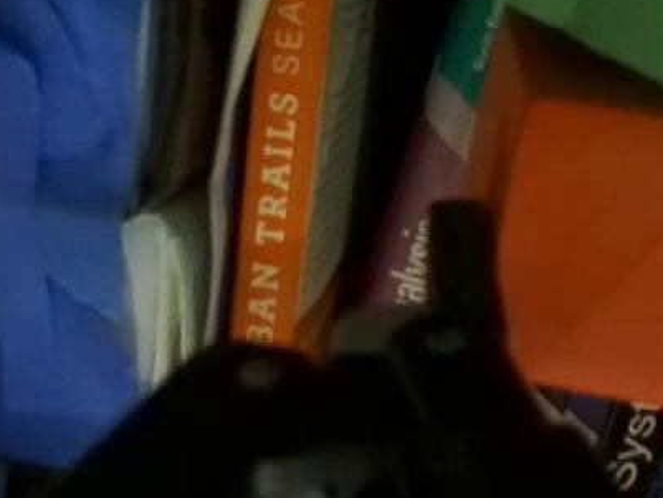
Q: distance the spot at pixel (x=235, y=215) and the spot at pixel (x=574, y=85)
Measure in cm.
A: 11.8
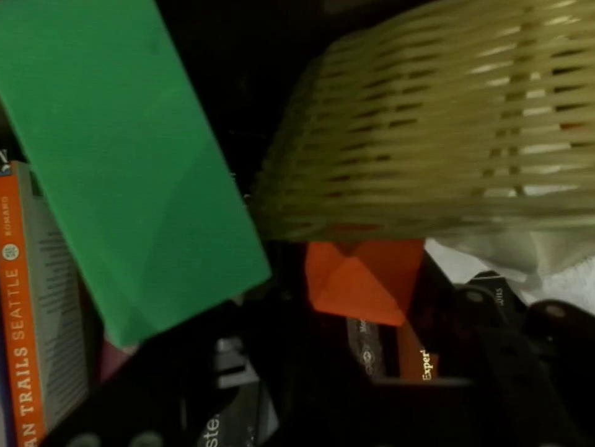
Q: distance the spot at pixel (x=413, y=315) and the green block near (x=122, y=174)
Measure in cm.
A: 10.6
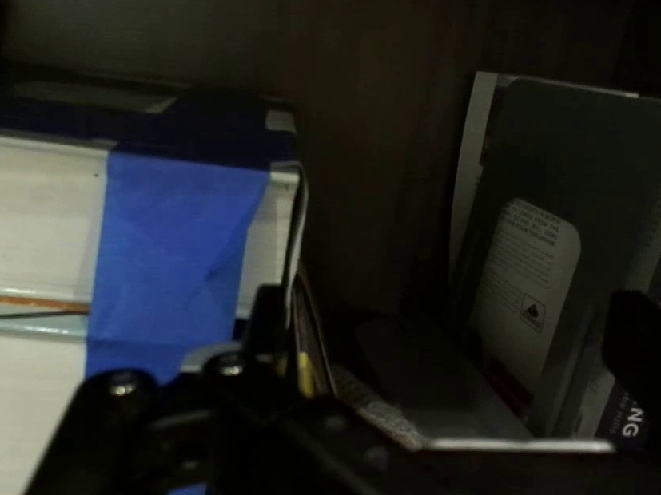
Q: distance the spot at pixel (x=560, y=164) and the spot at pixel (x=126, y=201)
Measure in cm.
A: 26.2
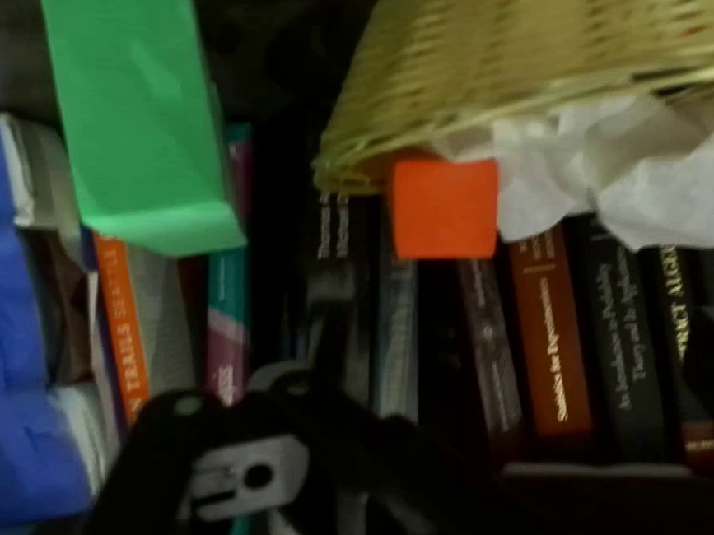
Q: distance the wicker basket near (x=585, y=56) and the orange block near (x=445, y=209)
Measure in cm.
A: 7.4
